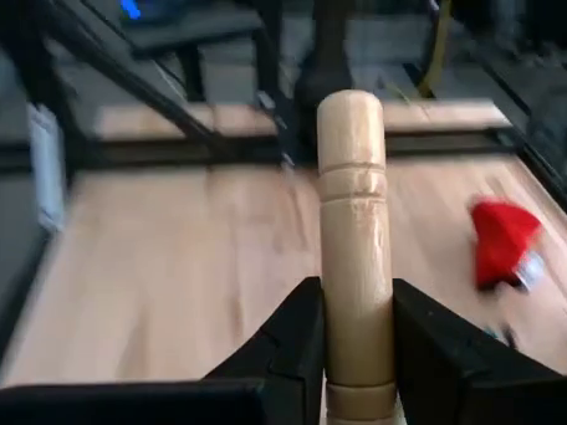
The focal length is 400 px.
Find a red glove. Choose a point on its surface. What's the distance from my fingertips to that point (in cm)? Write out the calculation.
Where the fingertips would meet: pixel (361, 292), depth: about 10.9 cm
Red glove: pixel (502, 242), depth: about 48.6 cm
Ahead = object depth - fingertip depth = 48.6 - 10.9 = 37.7 cm
Right of the fingertips: about 20.7 cm
Down from the fingertips: about 0.5 cm
Straight-line distance = sqrt(ahead^2 + right^2 + down^2) = sqrt(37.7^2 + 20.7^2 + 0.5^2) = 43.0 cm
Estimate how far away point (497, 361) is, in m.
0.063
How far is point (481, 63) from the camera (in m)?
3.111
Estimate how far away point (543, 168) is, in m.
0.679
